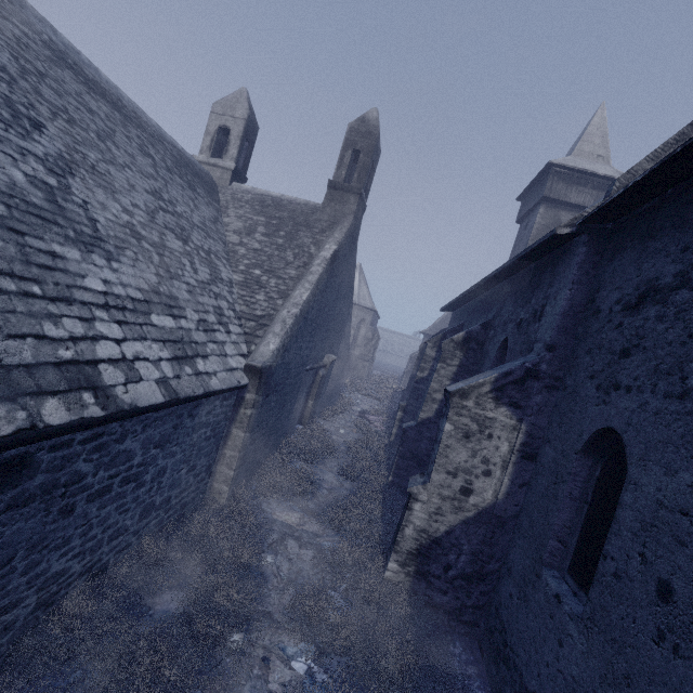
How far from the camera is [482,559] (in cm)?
592

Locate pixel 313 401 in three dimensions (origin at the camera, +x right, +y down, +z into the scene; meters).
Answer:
(-1.36, 2.25, 14.27)

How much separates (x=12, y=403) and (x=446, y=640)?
22.6 ft

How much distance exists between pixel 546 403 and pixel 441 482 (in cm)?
222

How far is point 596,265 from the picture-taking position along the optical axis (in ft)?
18.7

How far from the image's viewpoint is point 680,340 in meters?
3.58

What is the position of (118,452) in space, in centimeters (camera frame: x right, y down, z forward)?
(-283, 131, 430)

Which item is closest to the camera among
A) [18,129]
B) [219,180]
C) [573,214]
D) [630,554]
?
[630,554]

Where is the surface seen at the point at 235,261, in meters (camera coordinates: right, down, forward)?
(-3.36, -2.58, 10.50)

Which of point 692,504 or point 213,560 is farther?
point 213,560

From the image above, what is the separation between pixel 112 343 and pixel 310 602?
4.67 metres

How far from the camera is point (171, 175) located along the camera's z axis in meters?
9.66

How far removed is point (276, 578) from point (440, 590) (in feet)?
9.35

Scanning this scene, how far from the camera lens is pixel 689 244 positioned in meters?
3.86

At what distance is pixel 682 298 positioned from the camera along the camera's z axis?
372cm

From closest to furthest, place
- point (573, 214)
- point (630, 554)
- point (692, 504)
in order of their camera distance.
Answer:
point (692, 504) → point (630, 554) → point (573, 214)

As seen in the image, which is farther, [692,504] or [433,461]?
[433,461]

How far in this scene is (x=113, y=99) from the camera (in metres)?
8.96

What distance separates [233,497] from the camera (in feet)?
25.3

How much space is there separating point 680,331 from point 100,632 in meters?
7.23

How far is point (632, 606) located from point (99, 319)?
6.44m

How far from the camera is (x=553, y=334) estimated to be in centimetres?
578

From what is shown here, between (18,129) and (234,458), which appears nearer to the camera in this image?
(18,129)
